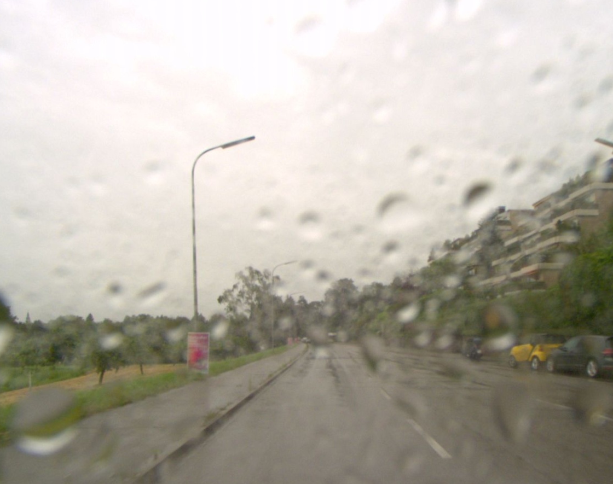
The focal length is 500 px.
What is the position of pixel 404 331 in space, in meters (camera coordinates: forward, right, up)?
(63.77, 12.93, -11.64)

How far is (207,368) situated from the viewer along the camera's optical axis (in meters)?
18.3

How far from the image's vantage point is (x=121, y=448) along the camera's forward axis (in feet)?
22.8

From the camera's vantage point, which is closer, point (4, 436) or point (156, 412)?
point (4, 436)

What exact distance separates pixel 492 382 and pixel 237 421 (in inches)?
371

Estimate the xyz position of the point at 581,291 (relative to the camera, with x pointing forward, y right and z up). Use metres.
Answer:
(22.12, 12.57, -2.25)

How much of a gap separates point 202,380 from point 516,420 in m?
11.4

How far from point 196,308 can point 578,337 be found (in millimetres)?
17935

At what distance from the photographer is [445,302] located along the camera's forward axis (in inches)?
1895

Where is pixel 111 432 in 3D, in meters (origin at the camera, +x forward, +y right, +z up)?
(8.01, -3.23, -3.16)

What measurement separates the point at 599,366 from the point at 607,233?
41.4 feet

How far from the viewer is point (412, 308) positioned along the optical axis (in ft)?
222

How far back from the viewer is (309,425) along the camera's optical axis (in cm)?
883

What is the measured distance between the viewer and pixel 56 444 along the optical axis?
7.13m

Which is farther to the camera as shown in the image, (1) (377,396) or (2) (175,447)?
(1) (377,396)

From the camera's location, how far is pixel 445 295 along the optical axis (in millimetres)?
48060

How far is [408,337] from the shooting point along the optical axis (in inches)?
2301

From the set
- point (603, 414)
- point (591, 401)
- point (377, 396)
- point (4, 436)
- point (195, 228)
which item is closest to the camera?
point (4, 436)

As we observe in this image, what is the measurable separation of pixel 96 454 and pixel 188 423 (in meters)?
2.53

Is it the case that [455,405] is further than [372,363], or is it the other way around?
[372,363]

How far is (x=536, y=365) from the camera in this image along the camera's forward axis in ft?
64.7

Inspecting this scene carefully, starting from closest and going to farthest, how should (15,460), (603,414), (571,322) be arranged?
(15,460) < (603,414) < (571,322)

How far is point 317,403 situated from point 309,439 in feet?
14.1
